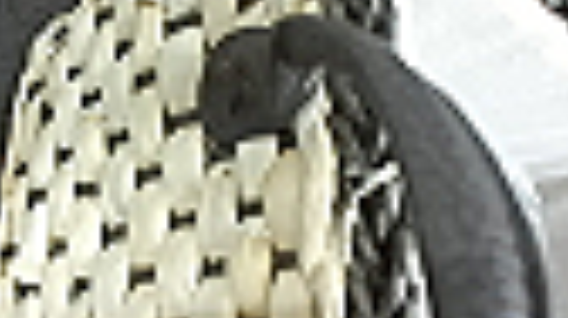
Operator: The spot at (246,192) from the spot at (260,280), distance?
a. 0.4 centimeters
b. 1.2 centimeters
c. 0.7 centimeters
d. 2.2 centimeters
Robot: d
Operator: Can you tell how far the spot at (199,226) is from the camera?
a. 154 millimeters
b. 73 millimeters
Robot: a
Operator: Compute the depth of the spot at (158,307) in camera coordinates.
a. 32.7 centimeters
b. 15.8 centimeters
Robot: b
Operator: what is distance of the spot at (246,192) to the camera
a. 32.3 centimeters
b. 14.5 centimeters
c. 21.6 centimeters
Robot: b
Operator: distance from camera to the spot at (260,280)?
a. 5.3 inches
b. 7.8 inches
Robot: a
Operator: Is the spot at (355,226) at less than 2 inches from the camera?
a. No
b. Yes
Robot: a
